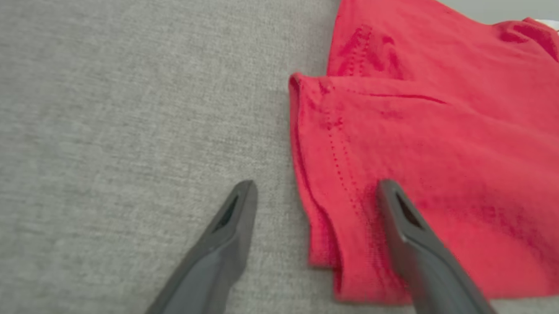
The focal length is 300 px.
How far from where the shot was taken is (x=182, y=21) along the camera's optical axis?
0.490ft

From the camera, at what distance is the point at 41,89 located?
0.363 ft

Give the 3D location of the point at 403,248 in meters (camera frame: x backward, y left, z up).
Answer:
(-0.076, -0.033, -0.024)

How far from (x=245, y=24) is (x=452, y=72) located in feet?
0.396

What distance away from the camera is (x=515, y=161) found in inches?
4.40

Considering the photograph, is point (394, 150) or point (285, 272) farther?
point (394, 150)

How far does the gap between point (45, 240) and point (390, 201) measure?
94 mm

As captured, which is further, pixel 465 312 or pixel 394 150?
pixel 394 150

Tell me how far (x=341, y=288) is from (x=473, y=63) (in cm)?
17.9

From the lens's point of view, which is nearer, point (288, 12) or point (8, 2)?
point (8, 2)

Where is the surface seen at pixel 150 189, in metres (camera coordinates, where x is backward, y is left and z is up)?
(-0.097, 0.038, -0.010)

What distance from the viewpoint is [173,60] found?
0.432 ft

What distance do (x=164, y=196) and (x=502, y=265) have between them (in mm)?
117

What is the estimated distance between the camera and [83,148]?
0.101 metres

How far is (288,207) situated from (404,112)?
2.37 inches

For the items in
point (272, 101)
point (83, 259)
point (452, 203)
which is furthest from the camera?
point (272, 101)

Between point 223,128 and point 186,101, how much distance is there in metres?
0.018

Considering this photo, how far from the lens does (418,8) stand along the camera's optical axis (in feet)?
0.708

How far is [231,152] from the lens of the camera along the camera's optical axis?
11.0 centimetres

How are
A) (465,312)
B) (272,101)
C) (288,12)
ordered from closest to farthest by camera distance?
(465,312), (272,101), (288,12)

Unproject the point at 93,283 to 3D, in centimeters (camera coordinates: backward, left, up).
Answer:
(-8.0, 4.6, -3.2)

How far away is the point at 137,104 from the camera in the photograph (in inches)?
4.51

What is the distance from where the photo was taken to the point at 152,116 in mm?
113
